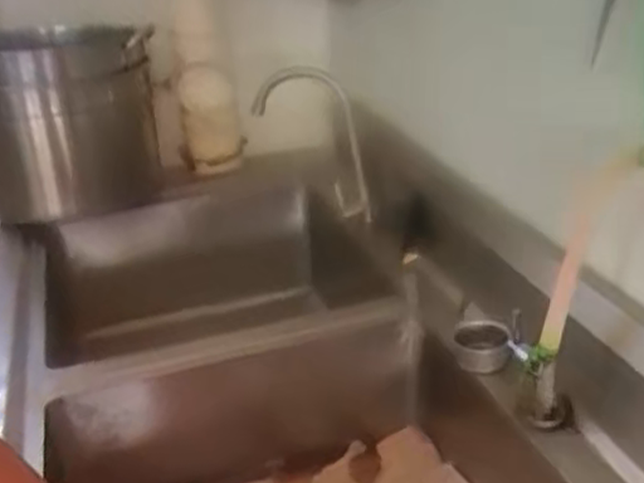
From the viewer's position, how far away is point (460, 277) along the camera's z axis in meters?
1.137

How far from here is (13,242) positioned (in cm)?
142.8

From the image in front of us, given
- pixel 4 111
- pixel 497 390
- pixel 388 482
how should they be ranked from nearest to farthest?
pixel 497 390 → pixel 388 482 → pixel 4 111

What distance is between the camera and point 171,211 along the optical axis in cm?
155.8

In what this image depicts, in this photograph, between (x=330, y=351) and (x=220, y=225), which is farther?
(x=220, y=225)

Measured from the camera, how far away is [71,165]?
1435 millimetres

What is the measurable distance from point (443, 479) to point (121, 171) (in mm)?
839

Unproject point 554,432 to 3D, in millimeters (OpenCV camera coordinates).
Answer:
(258, 212, 846)

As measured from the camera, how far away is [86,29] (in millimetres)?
1600

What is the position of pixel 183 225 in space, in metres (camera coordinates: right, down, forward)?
(-0.279, -0.032, 1.580)

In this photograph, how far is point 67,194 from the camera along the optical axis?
1446 millimetres

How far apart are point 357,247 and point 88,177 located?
523 mm

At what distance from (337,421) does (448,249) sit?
0.305 m

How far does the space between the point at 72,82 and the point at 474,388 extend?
3.016 feet

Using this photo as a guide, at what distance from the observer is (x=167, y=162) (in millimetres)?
1703

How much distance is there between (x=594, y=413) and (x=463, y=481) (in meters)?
0.236

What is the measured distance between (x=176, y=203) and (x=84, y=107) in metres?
0.245

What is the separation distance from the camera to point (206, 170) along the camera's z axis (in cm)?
164.4

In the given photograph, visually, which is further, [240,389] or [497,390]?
[240,389]

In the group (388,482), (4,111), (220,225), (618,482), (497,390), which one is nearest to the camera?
(618,482)

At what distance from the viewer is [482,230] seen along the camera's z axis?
3.452 ft

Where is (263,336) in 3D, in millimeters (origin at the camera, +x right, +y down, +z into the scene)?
(-79, 130, 1067)

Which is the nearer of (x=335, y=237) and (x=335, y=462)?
(x=335, y=462)
